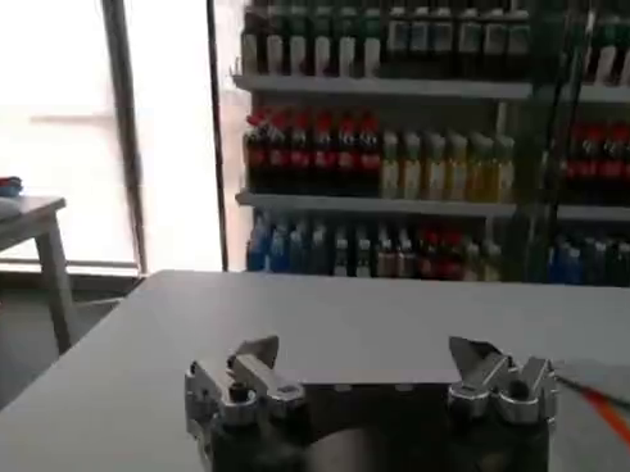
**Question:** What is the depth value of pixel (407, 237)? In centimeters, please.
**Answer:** 144.9 cm from the camera.

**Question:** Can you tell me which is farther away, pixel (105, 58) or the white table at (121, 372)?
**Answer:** Pixel (105, 58).

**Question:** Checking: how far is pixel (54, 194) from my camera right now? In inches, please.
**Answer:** Maybe 86.5 in.

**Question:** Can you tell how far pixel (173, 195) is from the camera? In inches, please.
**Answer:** Pixel (173, 195) sits about 83.2 in away.

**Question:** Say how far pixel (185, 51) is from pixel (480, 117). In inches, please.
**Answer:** Estimated: 50.7 in.

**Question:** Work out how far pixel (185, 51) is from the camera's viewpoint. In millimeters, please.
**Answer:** 1896 mm, roughly.

